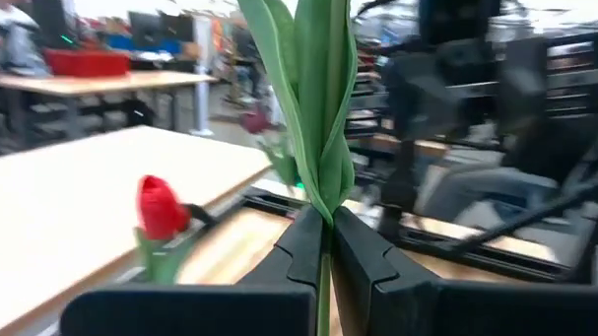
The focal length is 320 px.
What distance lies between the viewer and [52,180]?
0.896 meters

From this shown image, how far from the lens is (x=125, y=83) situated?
2.840 meters

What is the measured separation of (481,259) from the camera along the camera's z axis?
2.195 ft

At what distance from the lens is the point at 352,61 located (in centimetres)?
9.7

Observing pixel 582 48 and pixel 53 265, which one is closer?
pixel 582 48

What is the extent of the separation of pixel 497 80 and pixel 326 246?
198mm

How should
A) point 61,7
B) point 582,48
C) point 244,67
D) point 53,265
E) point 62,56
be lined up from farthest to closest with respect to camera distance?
point 244,67, point 61,7, point 62,56, point 53,265, point 582,48

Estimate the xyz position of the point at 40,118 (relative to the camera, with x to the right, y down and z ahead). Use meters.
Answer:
(-2.375, -0.453, 2.883)

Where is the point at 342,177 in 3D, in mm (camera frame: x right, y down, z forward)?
(14, 3, 107)

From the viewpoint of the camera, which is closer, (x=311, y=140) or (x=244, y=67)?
(x=311, y=140)

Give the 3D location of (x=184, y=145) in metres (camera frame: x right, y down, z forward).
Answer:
(-0.468, -0.093, 1.300)

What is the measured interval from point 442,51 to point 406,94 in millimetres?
52

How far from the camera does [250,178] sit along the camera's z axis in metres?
1.048

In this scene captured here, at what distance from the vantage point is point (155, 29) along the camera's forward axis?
13.647ft

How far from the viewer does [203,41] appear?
4.835 m

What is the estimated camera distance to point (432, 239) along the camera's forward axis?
724 mm

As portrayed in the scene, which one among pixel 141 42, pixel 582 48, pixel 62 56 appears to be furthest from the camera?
pixel 141 42

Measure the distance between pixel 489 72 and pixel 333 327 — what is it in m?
0.428

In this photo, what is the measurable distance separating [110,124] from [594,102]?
4.078 metres

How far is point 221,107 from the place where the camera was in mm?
5662

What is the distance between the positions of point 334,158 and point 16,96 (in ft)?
12.072

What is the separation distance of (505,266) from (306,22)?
74.3cm

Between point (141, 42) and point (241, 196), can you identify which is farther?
point (141, 42)
